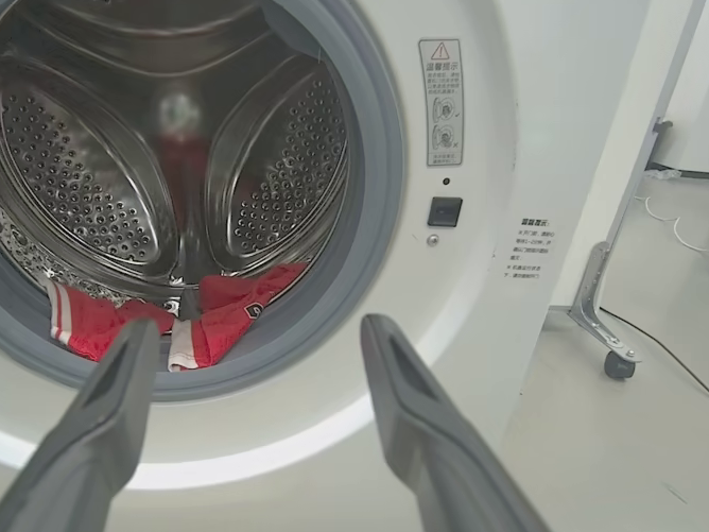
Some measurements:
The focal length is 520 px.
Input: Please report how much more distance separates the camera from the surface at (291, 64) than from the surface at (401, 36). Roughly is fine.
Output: 0.30 m.
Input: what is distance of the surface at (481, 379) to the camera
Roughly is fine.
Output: 0.44 m.
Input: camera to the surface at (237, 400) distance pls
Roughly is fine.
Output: 0.40 m.
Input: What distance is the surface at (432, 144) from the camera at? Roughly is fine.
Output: 0.35 m.
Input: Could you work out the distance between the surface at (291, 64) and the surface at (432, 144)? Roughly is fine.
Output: 0.34 m.
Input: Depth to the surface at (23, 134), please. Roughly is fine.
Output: 0.57 m.
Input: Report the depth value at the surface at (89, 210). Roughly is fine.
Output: 0.63 m.
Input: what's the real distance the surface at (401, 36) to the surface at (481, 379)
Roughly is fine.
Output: 0.27 m.
